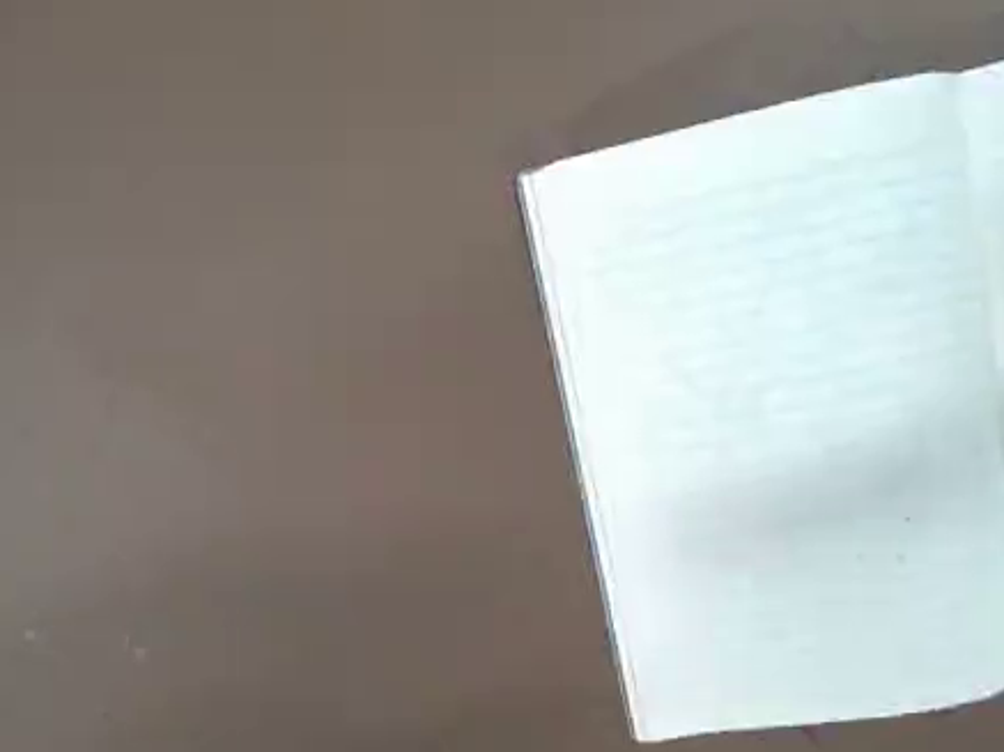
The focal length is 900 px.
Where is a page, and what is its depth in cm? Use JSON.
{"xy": [763, 279], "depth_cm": 29.8}
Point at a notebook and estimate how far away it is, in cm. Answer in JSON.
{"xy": [910, 346], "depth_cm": 30.0}
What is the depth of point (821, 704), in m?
0.330
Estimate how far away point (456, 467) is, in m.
0.327
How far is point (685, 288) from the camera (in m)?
0.302
